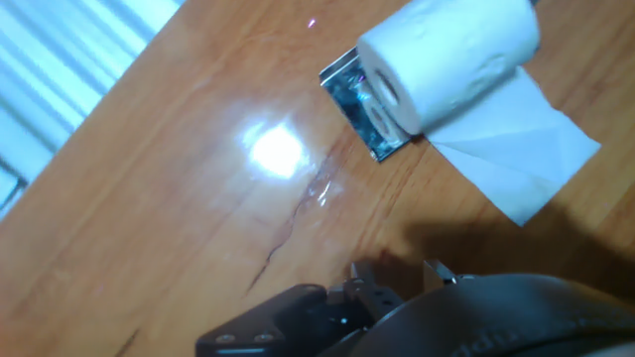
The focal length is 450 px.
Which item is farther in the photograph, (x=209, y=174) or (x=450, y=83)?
(x=209, y=174)

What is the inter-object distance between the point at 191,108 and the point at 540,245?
0.355 metres

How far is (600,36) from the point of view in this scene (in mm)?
426

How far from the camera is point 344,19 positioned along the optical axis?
42.8 centimetres

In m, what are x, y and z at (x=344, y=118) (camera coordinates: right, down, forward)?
(0.020, -0.059, 0.428)

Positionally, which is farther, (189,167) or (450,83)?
(189,167)

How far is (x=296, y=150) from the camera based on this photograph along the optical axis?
428 millimetres

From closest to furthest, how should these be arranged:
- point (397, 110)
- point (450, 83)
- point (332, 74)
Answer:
point (450, 83) → point (397, 110) → point (332, 74)

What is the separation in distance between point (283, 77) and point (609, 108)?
0.311 meters

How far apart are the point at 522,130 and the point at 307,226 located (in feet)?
0.723

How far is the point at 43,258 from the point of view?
16.78 inches

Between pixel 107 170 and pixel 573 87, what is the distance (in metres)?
0.449

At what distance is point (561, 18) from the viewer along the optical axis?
42.6 centimetres

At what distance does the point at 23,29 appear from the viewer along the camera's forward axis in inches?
17.03

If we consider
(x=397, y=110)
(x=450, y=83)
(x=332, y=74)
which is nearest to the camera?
(x=450, y=83)

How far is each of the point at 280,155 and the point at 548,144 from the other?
25.1 centimetres

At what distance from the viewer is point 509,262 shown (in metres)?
0.426

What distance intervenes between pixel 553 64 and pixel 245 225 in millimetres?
329

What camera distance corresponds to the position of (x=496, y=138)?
41.9cm

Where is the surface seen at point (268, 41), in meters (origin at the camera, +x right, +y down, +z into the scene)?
(-0.053, -0.133, 0.429)

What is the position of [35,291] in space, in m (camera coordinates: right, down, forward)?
(-0.273, 0.105, 0.425)

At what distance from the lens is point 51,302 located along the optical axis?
1.395ft

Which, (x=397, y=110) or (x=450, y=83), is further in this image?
(x=397, y=110)
